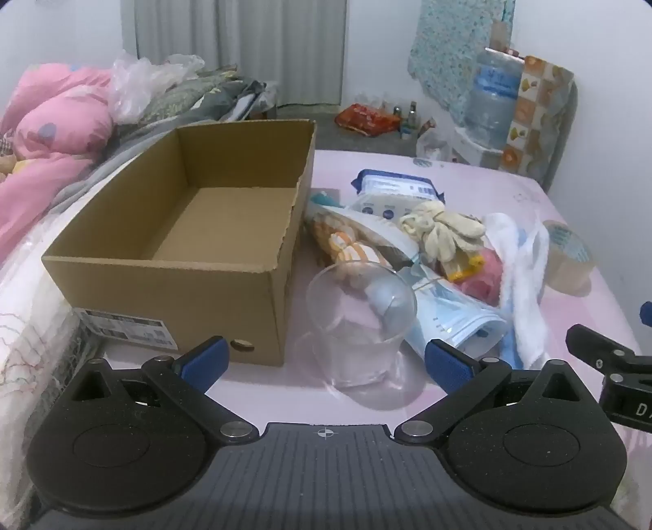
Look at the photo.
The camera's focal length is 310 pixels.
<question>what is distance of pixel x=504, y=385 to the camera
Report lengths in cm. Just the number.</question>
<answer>7.3</answer>
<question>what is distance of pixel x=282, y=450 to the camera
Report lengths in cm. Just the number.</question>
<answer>5.3</answer>
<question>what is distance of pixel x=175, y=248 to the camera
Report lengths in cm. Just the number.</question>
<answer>34.6</answer>
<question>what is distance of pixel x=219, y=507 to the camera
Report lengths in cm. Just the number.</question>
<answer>3.7</answer>
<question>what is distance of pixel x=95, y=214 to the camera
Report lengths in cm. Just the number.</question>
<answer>23.9</answer>
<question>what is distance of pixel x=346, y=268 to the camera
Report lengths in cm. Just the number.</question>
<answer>22.8</answer>
